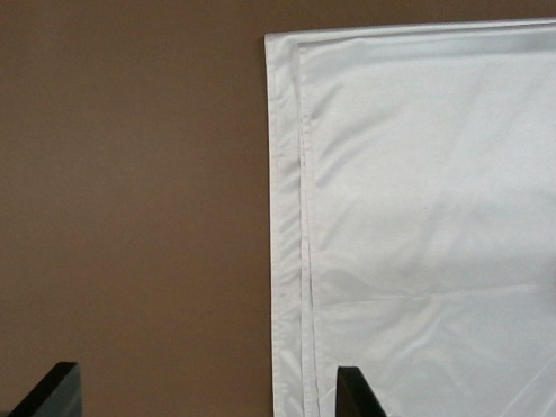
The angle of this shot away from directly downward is 5 deg.
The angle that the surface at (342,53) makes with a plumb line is 86 deg.
